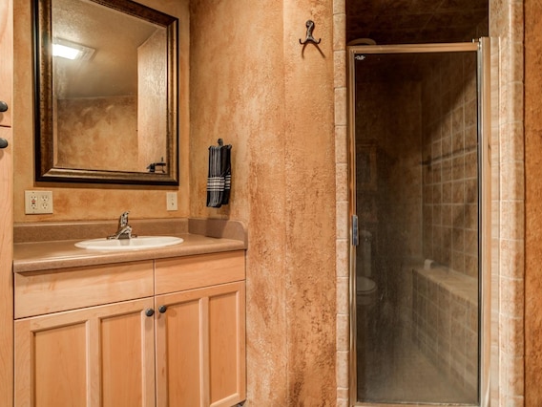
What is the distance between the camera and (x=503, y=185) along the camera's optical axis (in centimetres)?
153

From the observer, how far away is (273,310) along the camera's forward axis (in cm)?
149

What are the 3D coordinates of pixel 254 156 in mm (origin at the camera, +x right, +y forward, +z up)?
(-80, 1563, 225)

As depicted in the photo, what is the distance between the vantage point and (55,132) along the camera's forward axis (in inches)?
63.2

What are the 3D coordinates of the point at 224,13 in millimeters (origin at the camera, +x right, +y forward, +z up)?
(-246, 1733, 1003)

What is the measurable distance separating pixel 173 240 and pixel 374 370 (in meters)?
1.25

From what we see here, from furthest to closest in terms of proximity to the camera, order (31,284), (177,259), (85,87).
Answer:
(85,87), (177,259), (31,284)

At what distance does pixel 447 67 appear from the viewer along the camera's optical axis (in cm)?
177

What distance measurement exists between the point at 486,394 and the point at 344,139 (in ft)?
4.62

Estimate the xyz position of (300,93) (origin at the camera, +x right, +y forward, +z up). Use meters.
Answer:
(0.13, 1.45, 0.49)

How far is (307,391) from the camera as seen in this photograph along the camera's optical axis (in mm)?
1473

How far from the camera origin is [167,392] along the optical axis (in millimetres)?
1358

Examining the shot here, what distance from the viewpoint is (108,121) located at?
1760 mm

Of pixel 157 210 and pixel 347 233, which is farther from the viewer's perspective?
pixel 157 210

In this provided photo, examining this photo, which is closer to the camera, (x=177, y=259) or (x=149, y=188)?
(x=177, y=259)

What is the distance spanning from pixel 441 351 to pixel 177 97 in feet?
6.80

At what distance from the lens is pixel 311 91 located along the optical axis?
146 cm

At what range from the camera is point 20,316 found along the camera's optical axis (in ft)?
3.46

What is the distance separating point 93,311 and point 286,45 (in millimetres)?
1329

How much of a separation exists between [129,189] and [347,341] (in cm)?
140

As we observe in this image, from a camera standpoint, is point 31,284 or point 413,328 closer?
point 31,284

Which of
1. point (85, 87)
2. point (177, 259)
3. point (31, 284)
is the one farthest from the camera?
point (85, 87)

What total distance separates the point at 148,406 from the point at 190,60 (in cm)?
185
